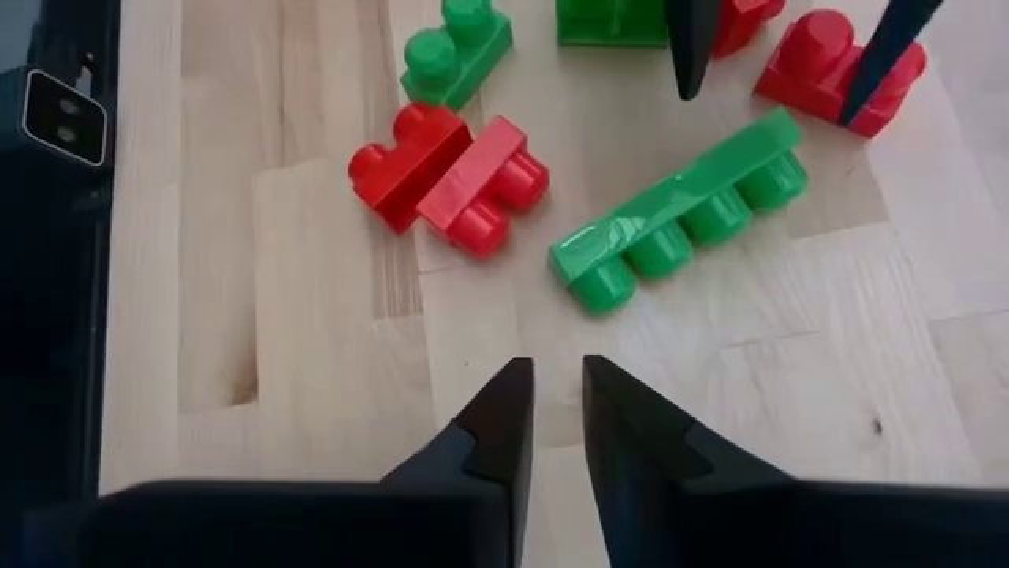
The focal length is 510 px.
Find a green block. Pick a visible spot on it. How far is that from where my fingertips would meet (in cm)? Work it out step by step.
Where the fingertips would meet: at (558, 375), depth: about 10.9 cm
Green block: at (744, 179), depth: about 23.7 cm
Ahead = object depth - fingertip depth = 23.7 - 10.9 = 12.8 cm
Right of the fingertips: about 9.9 cm
Down from the fingertips: about -6.9 cm
Straight-line distance = sqrt(ahead^2 + right^2 + down^2) = sqrt(12.8^2 + 9.9^2 + (-6.9)^2) = 17.6 cm
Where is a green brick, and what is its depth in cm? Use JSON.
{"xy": [615, 29], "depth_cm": 27.6}
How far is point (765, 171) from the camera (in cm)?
23.1
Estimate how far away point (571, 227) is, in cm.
26.6
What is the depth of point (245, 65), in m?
0.318
